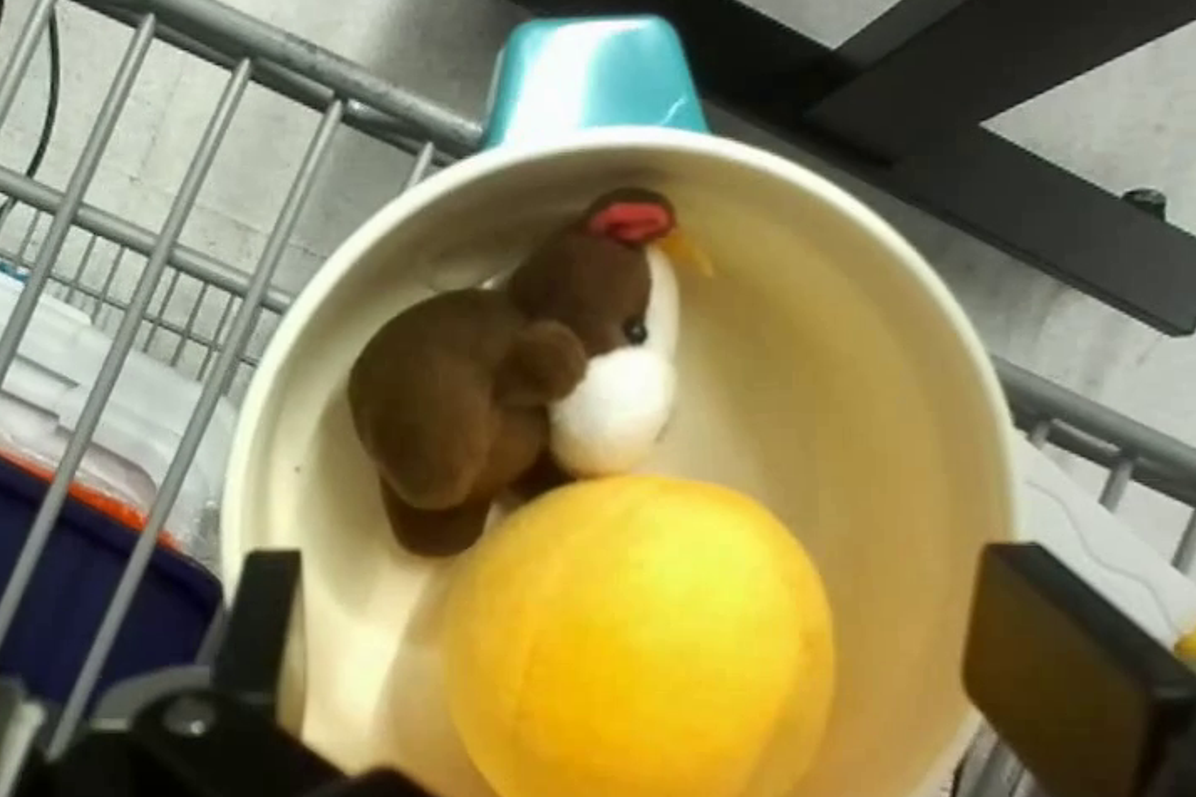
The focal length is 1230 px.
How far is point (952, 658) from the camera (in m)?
0.195
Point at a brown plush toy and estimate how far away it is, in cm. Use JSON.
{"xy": [439, 395], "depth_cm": 19.8}
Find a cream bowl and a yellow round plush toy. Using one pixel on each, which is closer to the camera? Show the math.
Cream bowl: pixel (858, 347), depth ≈ 20.4 cm
Yellow round plush toy: pixel (644, 683), depth ≈ 18.4 cm
Depths: 18.4 < 20.4
Answer: yellow round plush toy
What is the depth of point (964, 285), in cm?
99.2
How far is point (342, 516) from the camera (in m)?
0.219
